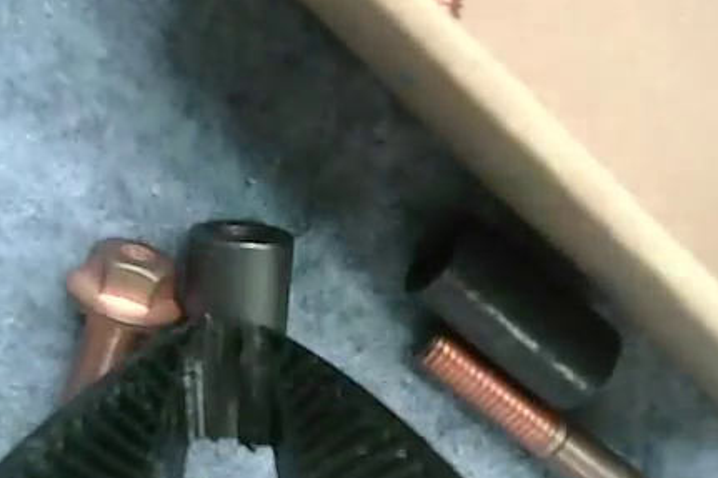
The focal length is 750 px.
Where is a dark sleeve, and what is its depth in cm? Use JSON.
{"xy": [239, 272], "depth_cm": 11.4}
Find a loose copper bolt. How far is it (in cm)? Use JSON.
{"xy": [124, 285], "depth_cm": 12.3}
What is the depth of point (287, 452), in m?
0.102
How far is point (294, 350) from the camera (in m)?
0.114
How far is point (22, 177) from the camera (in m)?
0.131
